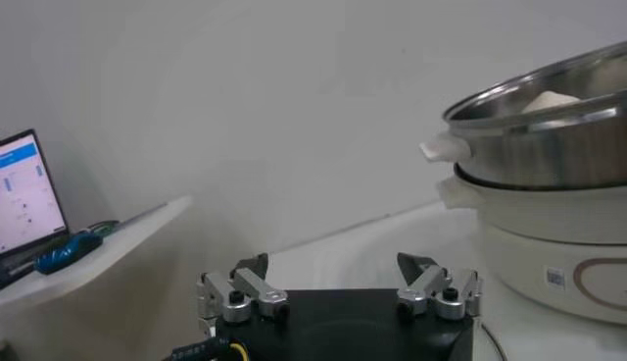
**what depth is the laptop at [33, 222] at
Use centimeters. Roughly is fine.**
68 cm

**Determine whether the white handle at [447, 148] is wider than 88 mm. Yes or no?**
No

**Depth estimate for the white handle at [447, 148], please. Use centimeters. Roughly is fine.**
36 cm

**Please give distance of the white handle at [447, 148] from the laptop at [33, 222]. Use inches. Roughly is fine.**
32 in

